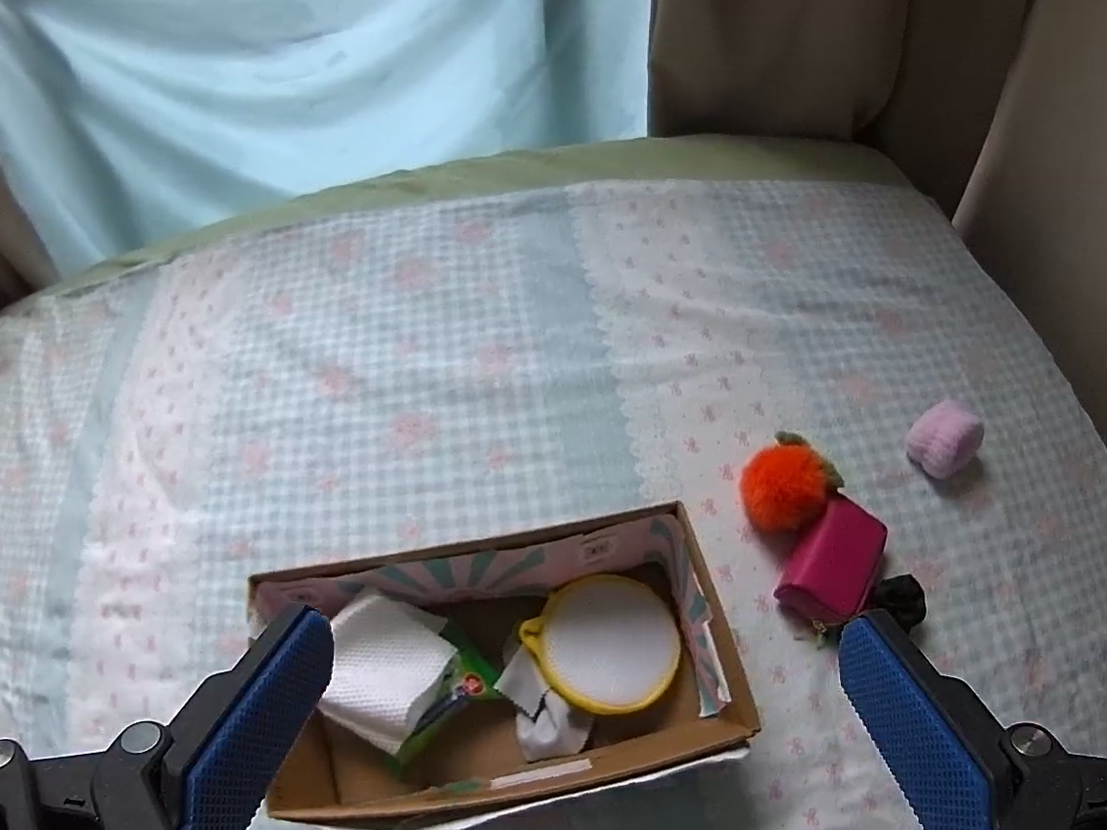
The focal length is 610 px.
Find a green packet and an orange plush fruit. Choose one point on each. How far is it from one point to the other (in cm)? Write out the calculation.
Green packet: pixel (471, 677), depth ≈ 40.9 cm
Orange plush fruit: pixel (786, 483), depth ≈ 45.7 cm
Gap across the image ≈ 27.8 cm
Depth gap = 45.7 - 40.9 = 4.8 cm
Total distance = √(gap across the image² + depth gap²) = √(27.8² + 4.8²) = 28.2 cm
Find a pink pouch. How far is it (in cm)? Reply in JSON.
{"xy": [830, 572], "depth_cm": 43.7}
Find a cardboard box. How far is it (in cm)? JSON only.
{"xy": [335, 783], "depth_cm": 38.0}
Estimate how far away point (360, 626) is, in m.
0.39
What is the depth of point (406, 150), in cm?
96.5
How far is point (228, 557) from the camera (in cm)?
48.7
